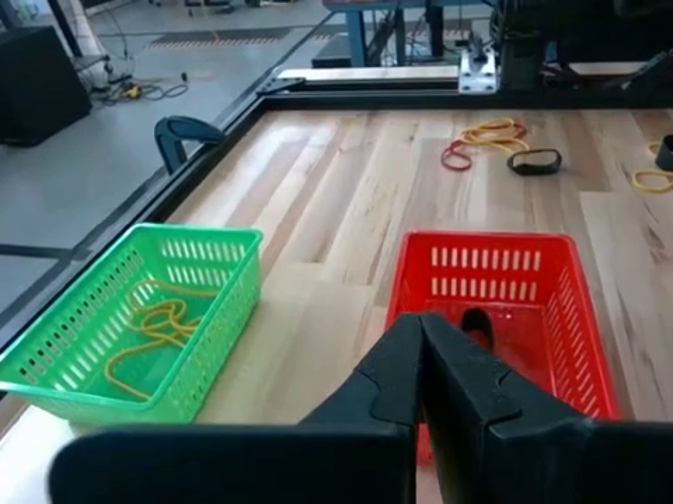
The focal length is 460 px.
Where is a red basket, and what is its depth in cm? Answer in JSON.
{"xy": [508, 273], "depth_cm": 32.1}
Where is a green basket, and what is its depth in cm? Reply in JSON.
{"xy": [46, 370], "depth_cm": 28.0}
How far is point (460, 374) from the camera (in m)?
0.073
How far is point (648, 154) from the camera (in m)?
0.485
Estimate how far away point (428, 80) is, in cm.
67.5
